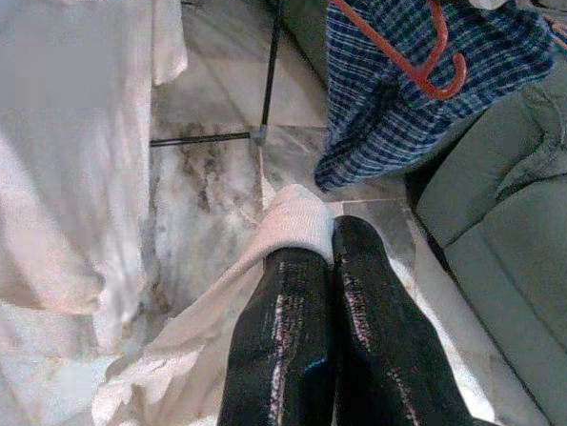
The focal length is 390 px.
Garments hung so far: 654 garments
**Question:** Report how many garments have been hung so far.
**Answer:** So far, 654 garments have been hung.

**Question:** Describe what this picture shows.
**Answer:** Two dark gripper fingers reach down over a marble-patterned floor with white cloth around them, near a blue checked cloth, a reddish hanger and grey-green padded seating.

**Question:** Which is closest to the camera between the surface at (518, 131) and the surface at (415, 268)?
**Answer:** The surface at (518, 131).

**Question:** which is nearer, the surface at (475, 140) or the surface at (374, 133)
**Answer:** The surface at (374, 133).

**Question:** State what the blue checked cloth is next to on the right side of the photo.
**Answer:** The blue checked cloth is next to a grey-green padded seat.

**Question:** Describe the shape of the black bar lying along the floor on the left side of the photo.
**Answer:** Long, thin and straight

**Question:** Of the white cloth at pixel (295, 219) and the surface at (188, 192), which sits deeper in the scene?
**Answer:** The surface at (188, 192).

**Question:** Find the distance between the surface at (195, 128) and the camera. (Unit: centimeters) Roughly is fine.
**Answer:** 109 cm.

